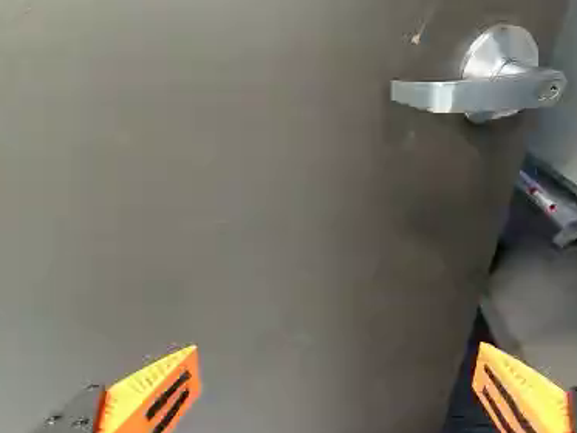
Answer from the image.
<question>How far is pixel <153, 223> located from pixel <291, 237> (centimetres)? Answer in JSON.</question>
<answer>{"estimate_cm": 12.8}</answer>
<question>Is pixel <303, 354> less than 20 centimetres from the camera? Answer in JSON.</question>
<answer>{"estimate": false}</answer>
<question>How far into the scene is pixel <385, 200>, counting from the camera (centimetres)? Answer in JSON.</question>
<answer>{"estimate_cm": 39.5}</answer>
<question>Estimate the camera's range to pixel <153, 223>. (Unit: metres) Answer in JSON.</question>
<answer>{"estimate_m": 0.342}</answer>
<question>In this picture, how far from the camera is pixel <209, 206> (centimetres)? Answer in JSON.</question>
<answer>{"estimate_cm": 34.9}</answer>
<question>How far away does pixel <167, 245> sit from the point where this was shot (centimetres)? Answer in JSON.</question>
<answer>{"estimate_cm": 35.3}</answer>
